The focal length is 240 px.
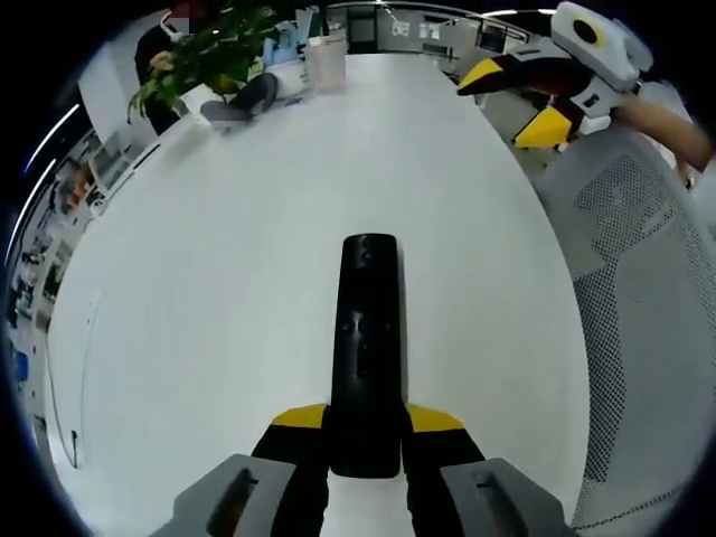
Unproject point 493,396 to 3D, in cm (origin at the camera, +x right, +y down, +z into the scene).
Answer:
(7.7, 6.6, 12.3)

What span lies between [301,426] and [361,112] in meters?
0.40

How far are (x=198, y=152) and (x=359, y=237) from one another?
0.42m

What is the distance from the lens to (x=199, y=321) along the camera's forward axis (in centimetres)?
15.2

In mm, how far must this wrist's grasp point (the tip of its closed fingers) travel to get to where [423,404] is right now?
37

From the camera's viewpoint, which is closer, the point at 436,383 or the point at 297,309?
the point at 436,383

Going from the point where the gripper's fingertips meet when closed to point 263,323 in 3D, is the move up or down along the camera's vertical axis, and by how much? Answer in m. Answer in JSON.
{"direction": "up", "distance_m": 0.027}

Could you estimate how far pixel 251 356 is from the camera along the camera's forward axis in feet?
0.46

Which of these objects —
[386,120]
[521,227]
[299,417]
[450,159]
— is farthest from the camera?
[386,120]

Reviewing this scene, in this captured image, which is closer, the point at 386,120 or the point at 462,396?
the point at 462,396

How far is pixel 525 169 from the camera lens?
8.91 inches

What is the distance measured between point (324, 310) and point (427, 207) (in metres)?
0.12

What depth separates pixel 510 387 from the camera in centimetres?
12.4

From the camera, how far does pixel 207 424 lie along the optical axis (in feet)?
0.38

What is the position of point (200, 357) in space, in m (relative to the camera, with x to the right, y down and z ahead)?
(-0.128, 0.050, 0.139)

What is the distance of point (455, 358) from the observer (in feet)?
0.45

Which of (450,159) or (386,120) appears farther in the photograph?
(386,120)

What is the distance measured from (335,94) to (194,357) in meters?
0.51

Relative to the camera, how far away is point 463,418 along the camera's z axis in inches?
4.68

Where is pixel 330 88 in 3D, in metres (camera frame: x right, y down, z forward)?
(-0.093, -0.462, 0.390)

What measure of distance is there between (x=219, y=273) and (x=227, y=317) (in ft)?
0.14

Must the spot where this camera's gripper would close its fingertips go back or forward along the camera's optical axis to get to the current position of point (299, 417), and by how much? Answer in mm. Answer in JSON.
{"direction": "back", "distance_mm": 36}

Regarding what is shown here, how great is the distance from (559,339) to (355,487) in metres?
0.17

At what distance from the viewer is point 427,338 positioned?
143mm

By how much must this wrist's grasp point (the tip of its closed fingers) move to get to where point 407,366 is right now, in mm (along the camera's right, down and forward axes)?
(24, -5, 11)

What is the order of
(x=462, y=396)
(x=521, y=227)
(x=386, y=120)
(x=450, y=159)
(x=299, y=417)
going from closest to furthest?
(x=299, y=417), (x=462, y=396), (x=521, y=227), (x=450, y=159), (x=386, y=120)

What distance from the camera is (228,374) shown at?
5.29 inches
